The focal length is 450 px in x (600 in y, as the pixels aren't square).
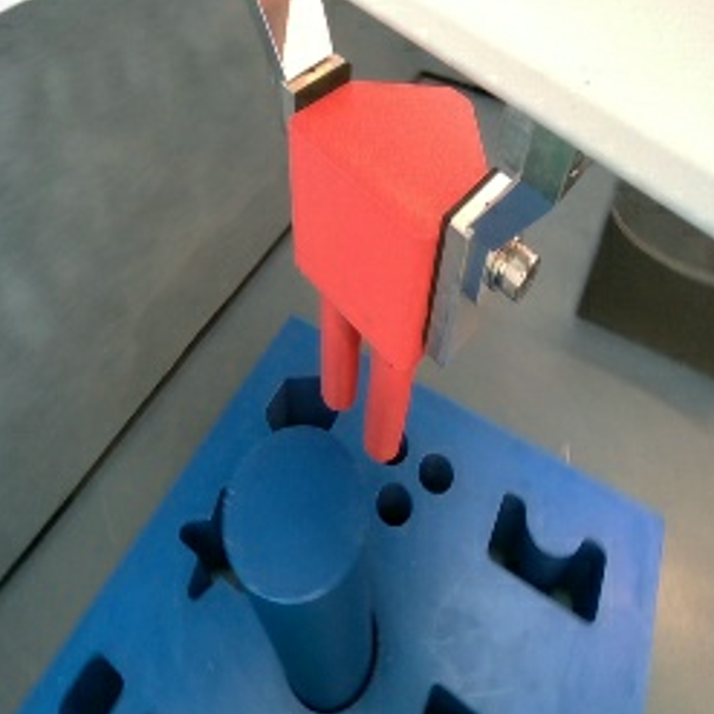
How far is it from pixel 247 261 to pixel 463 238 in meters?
0.312

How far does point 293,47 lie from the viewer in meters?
0.128

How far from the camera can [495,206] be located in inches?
4.00

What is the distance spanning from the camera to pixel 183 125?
1.202 feet

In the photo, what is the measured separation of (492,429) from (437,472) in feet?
0.117

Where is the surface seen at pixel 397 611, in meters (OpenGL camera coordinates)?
(0.019, -0.088, -0.208)

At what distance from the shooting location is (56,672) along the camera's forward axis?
19.9cm

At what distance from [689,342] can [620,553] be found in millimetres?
172

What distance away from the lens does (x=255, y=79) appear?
41.2 centimetres

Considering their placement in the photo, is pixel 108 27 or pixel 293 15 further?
pixel 108 27

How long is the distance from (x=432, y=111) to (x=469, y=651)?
16.7 cm

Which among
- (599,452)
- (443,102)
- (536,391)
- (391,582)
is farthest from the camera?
(536,391)

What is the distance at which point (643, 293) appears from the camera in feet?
1.059

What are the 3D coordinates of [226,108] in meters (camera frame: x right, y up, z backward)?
(-0.114, 0.163, -0.392)

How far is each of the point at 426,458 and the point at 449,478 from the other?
1.5cm

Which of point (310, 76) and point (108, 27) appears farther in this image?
point (108, 27)

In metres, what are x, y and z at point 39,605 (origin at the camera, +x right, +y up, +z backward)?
(-0.189, -0.111, -0.264)

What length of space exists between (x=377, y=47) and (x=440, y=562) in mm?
452

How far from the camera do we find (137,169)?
0.340 metres

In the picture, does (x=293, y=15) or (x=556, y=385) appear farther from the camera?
(x=556, y=385)

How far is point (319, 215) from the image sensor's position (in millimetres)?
131

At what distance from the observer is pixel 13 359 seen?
280 millimetres

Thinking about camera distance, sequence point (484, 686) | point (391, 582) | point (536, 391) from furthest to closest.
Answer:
point (536, 391) > point (391, 582) > point (484, 686)
